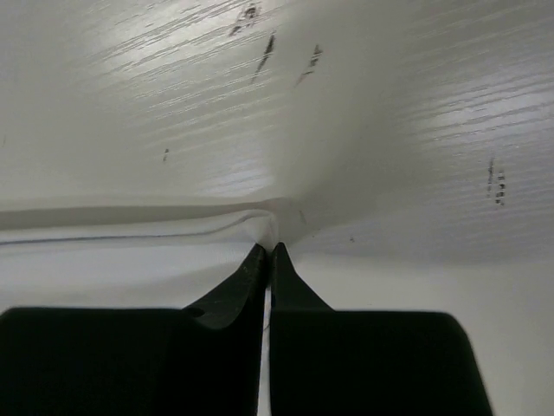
Query: Which one's further back, pixel column 359, row 237 or pixel column 152, row 369? Tell me briefly.
Result: Pixel column 359, row 237 is the farther one.
Query: Which lies at the greater depth: pixel column 399, row 70 or pixel column 462, row 233? Tell me briefly.
Result: It would be pixel column 462, row 233.
Query: Quick one: depth of pixel column 274, row 234 (inches)? A rough figure will do. Tell me briefly.
Result: Roughly 6 inches from the viewpoint.
Query: I'm trying to tell which is farther from the camera, pixel column 470, row 313 or pixel column 508, row 138. Tell me briefly.
Result: Pixel column 470, row 313.
Query: Tell me the distance between pixel column 359, row 237 and pixel column 399, row 70. Use inches. A rough figure will do. Tell me briefly.
Result: 3 inches
